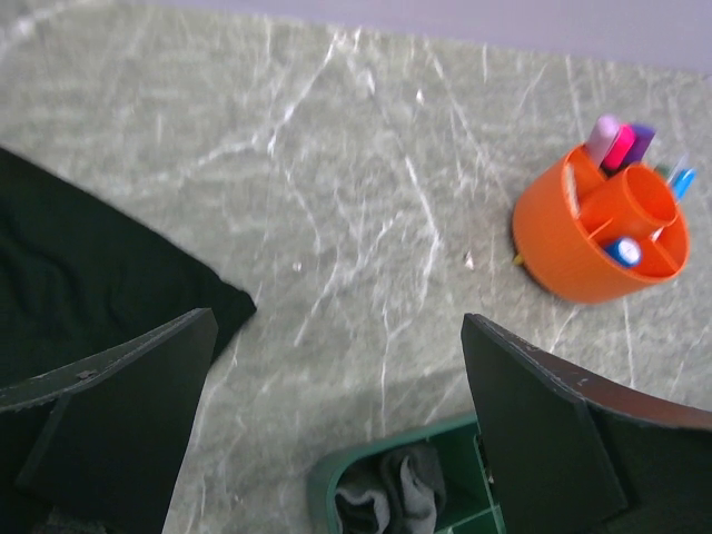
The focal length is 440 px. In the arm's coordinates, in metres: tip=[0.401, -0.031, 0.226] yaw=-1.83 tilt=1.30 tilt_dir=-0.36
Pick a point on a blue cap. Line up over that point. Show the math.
Blue cap: pixel (685, 177)
Going straight down, the gripper lands at: (254, 392)
Gap right in the picture ≈ 0.378 m
Gap up in the picture ≈ 0.208 m
Picture right, in the arm's axes = (cos(yaw), sin(yaw)) = (cos(-1.83), sin(-1.83)) = (-0.256, -0.967)
Picture up, in the arm's axes = (-sin(yaw), cos(yaw)) = (0.967, -0.256)
Move = gap right * picture right + gap up * picture up = 0.378 * (-0.256, -0.967) + 0.208 * (0.967, -0.256) = (0.104, -0.419) m
Goal = tip + move = (0.401, -0.031) + (0.104, -0.419) = (0.505, -0.450) m
Length of the move = sqrt(0.104^2 + (-0.419)^2) = 0.432 m
Lined up before the move (within 0.02 m)? 0.432 >= 0.02, so no
